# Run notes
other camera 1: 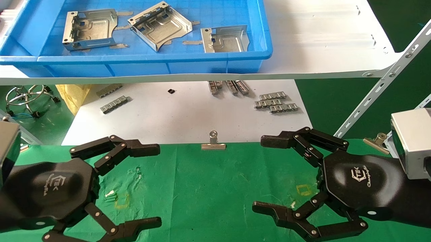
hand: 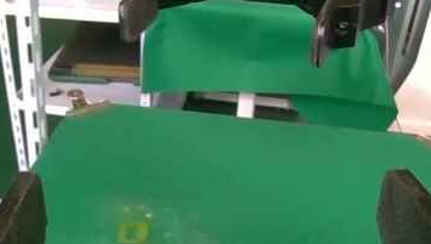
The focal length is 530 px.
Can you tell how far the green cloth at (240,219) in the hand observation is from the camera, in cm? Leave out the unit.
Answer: 62.7
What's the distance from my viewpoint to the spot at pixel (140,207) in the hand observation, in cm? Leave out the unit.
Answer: 62.4
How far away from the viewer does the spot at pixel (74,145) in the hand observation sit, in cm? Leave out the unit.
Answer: 72.4
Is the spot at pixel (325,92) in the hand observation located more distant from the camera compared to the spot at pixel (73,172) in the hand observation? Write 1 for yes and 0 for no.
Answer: 1
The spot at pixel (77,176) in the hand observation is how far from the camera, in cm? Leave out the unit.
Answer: 66.3
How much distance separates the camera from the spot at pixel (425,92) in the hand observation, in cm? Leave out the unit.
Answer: 203.7
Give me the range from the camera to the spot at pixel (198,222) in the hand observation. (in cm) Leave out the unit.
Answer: 61.5
